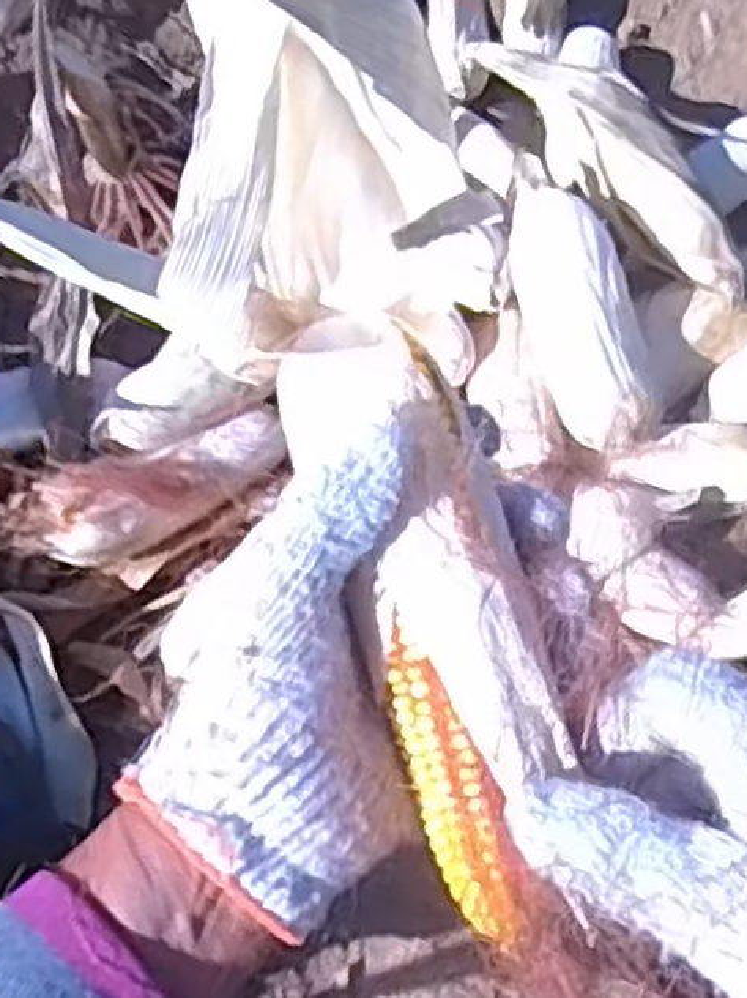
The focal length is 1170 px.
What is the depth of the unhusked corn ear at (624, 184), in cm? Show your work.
Edges: (470, 46), (741, 297)
Physical size ≈ 28.4 cm
Size in the image = √((741 - 470)² + (297 - 46)²) = 369 px
Depth = focal length · physical size / size in the image = 1170 · 28.4 / 369 = 90.0 cm
